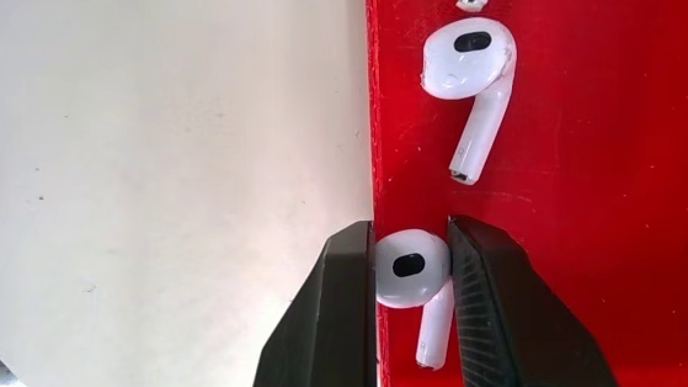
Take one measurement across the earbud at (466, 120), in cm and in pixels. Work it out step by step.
Physical size ≈ 3.4 cm
Edges: (463, 182), (471, 19)
Size in the image = √((471 - 463)² + (182 - 19)²) = 163 px
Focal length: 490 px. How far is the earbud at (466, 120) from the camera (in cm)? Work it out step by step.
Distance = focal length × physical size / size in the image = 490 × 3.4 / 163 = 10.2 cm
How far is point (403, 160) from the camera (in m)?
0.114
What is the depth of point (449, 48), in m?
0.098
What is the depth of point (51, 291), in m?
0.119
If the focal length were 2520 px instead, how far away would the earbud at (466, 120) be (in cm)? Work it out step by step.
Distance = focal length × physical size / size in the image = 2520 × 3.4 / 163 = 52.6 cm
